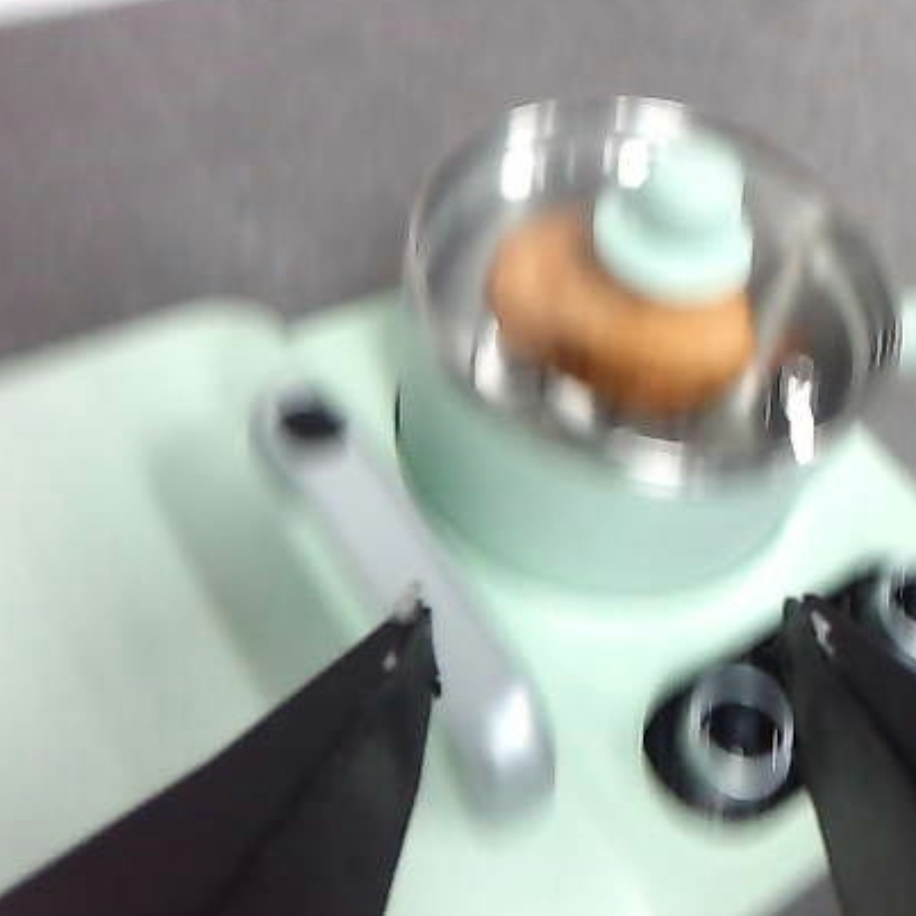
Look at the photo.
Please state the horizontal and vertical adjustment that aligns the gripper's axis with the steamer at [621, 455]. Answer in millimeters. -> 1 right; 44 down
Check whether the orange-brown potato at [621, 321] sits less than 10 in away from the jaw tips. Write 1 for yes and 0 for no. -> 1
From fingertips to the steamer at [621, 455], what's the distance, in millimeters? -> 154
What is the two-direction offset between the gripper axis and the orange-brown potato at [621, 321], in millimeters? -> 2 right; 24 down
